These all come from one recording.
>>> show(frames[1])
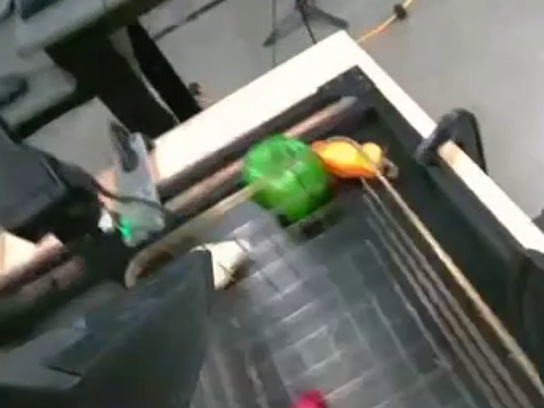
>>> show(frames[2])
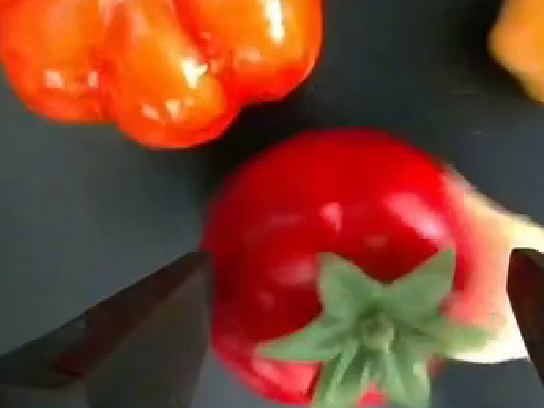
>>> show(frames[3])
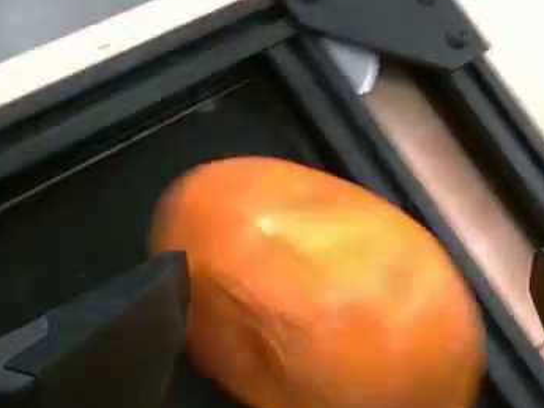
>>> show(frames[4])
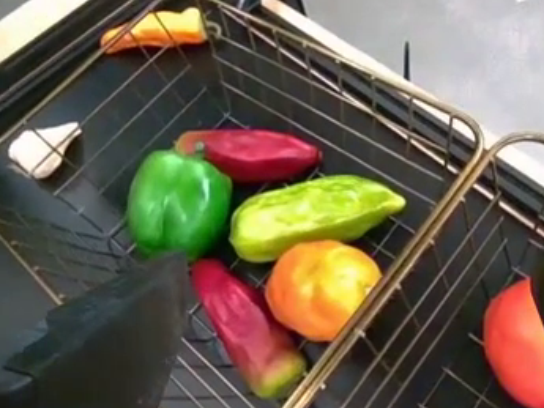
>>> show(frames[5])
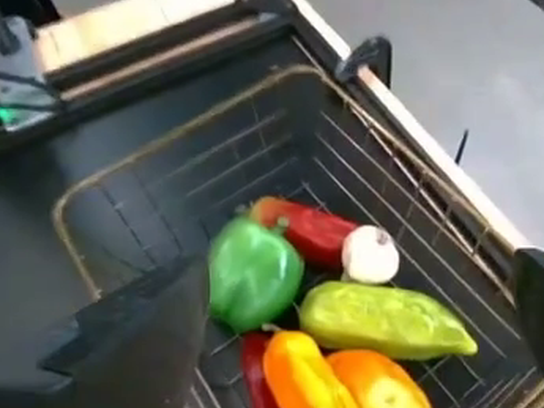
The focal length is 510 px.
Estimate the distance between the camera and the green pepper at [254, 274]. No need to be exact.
Approx. 38 cm
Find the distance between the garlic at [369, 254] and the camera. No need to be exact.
Approx. 39 cm
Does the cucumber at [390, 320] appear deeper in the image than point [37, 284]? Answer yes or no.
No
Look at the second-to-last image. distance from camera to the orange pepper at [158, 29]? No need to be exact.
Approx. 54 cm
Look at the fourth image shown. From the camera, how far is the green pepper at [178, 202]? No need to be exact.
Approx. 38 cm
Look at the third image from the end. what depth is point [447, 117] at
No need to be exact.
Approx. 19 cm
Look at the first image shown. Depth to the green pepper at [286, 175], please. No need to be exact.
Approx. 50 cm
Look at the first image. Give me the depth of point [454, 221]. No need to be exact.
Approx. 48 cm
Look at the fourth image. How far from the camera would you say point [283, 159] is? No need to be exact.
Approx. 42 cm
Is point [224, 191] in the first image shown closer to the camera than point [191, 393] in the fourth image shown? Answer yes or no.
No
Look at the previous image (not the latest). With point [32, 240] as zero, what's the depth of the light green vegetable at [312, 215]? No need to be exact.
Approx. -13 cm
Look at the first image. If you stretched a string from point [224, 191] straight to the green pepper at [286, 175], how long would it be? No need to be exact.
Approx. 14 cm
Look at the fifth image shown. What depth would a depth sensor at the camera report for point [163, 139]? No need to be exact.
Approx. 54 cm
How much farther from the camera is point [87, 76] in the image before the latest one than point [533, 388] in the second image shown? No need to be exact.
40 cm
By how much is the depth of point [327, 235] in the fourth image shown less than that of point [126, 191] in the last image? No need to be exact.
15 cm
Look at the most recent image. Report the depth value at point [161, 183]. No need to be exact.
Approx. 52 cm
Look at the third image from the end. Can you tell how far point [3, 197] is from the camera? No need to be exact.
Approx. 16 cm
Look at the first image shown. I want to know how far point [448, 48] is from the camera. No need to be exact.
Approx. 183 cm
